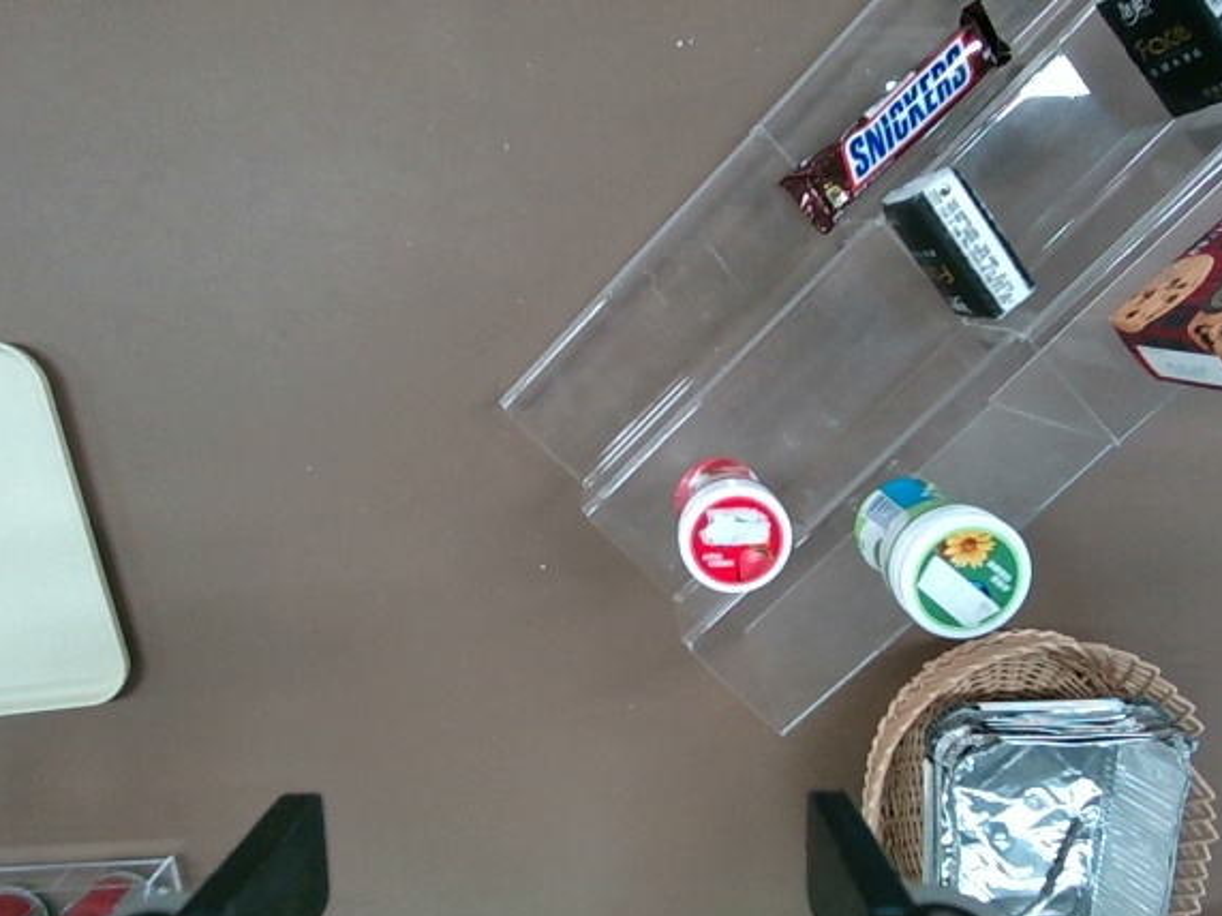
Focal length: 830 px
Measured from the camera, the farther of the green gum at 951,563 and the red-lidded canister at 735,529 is the red-lidded canister.
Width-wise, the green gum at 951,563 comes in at 0.051 metres.
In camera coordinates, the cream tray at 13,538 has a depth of 0.581 metres.
